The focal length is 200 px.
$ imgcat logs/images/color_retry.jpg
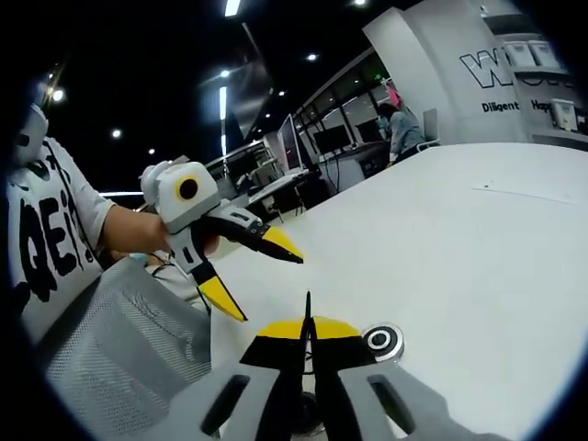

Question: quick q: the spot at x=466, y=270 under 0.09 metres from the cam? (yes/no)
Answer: No.

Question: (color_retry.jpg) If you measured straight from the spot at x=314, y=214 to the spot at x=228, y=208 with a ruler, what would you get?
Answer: Close to 0.385 metres.

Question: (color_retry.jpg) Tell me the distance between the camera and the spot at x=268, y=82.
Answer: 0.499 metres or so.

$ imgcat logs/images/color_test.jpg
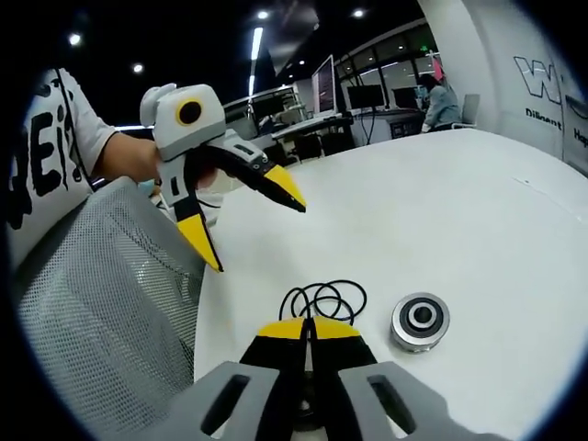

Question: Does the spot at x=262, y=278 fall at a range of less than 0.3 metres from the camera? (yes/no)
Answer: Yes.

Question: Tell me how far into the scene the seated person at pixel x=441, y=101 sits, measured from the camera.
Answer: 1.168 metres, roughly.

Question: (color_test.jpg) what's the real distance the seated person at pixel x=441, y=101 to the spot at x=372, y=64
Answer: Roughly 2.687 metres.

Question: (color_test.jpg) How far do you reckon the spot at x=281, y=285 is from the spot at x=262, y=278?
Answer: About 0.027 metres, straight-line.

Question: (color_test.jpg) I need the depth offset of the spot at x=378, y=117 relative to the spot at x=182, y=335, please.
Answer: Around 1.543 metres deeper.

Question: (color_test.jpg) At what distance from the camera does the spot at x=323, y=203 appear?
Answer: Roughly 0.306 metres from the viewpoint.

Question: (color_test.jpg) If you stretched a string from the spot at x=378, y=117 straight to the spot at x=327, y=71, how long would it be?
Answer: The distance is about 1.425 metres.

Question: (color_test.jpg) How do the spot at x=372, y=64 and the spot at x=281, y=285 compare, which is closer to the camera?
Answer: The spot at x=281, y=285.

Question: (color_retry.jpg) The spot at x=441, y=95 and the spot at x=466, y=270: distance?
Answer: Roughly 2.243 metres in a straight line.

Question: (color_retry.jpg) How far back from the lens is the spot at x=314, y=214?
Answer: It's 0.592 metres away.

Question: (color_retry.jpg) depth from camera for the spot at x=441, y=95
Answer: Somewhere near 1.320 metres.

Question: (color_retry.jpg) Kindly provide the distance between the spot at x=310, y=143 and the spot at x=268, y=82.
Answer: Somewhere around 3.869 metres.

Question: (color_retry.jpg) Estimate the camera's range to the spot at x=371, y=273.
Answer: I'd estimate 0.247 metres.

